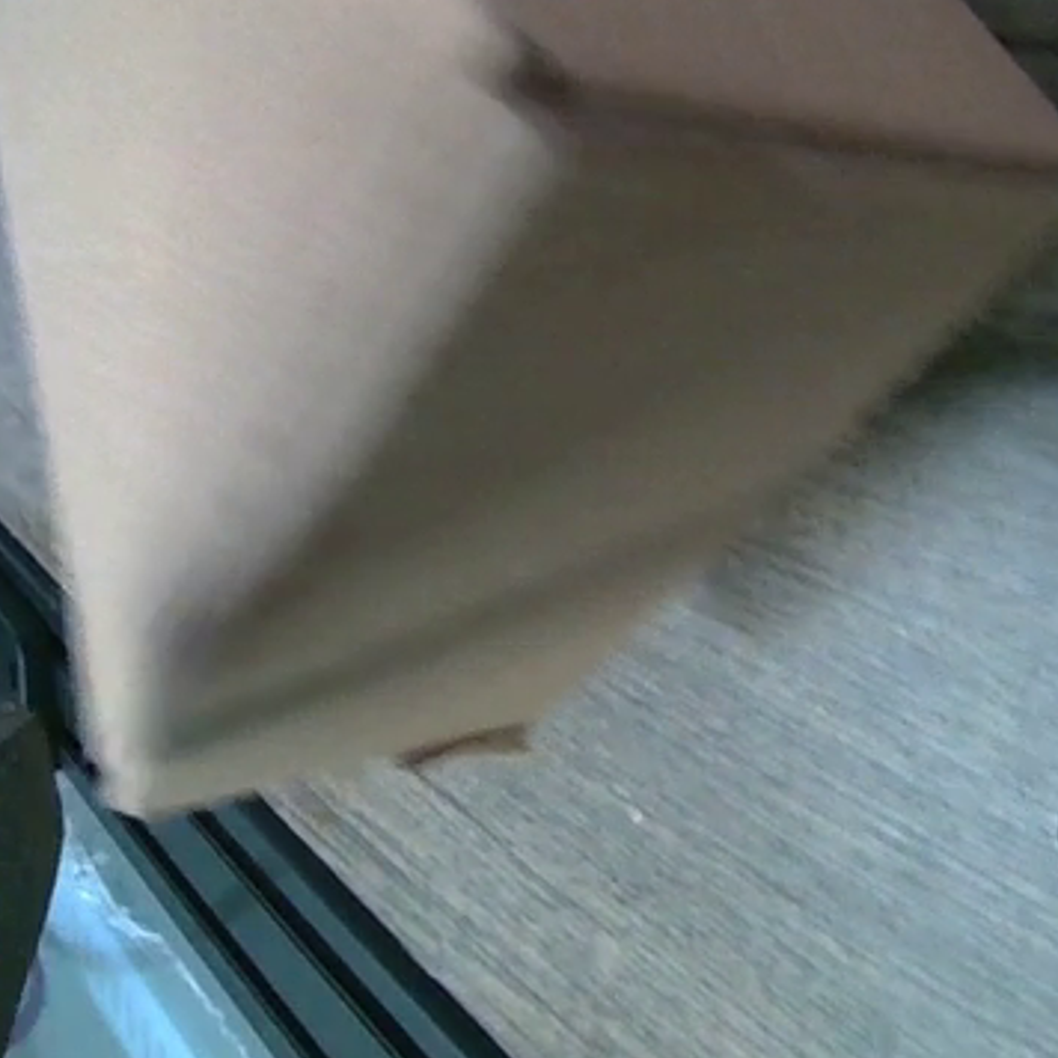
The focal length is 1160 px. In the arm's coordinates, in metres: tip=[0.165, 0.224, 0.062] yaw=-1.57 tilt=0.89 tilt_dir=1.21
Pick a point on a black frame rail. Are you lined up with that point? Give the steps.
Black frame rail: pixel (334, 997)
Where the gripper would land if it went straight down: (924, 619)
Gap right in the image ≈ -0.132 m
Gap up in the image ≈ -0.126 m
Image right, in the arm's axes = (cos(yaw), sin(yaw)) = (cos(-1.57), sin(-1.57)) = (0.001, -1.000)
Image up, in the arm's axes = (-sin(yaw), cos(yaw)) = (1.000, 0.001)
Move = gap right × image right + gap up × image up = -0.132 × (0.001, -1.000) + (-0.126) × (1.000, 0.001) = (-0.126, 0.132) m
Goal = tip + move = (0.165, 0.224) + (-0.126, 0.132) = (0.039, 0.356) m
Length of the move = √((-0.126)² + 0.132²) = 0.182 m
Lined up (within 0.02 m)? 0.182 ≥ 0.02, so no
